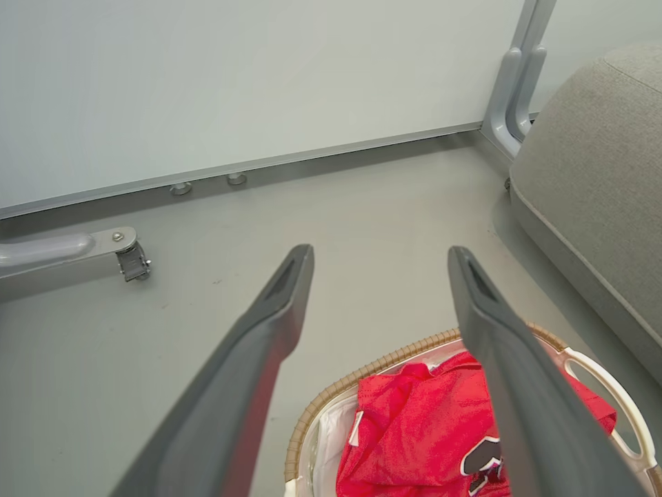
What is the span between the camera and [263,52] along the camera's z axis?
1.559ft

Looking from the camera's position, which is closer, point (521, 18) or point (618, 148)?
point (618, 148)

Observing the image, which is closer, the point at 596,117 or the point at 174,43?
the point at 596,117

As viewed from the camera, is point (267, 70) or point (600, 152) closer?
point (600, 152)

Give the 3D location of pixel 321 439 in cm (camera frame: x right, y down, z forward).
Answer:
(-0.8, 16.3, 29.3)

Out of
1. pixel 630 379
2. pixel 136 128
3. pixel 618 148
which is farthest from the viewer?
pixel 136 128

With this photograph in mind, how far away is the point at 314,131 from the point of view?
1.956ft

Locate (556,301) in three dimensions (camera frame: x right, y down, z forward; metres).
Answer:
(0.344, 0.083, 0.478)

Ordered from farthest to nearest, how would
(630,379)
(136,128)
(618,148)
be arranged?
(136,128)
(630,379)
(618,148)

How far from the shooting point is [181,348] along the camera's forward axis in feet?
1.563

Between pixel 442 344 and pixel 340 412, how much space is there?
0.114m

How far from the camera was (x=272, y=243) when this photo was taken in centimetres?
57.4

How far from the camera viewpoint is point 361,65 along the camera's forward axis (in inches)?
20.67

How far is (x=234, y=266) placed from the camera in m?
0.550

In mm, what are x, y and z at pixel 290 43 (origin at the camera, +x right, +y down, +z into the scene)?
(-57, -291, 475)

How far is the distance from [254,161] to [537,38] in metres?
0.568

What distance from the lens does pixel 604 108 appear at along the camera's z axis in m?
0.342

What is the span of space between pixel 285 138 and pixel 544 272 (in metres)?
0.490

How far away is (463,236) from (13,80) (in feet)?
2.139

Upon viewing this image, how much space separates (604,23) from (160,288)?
3.077ft

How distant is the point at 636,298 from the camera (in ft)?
1.141

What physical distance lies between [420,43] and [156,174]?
0.483 m

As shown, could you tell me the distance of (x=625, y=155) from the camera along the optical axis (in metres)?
0.325
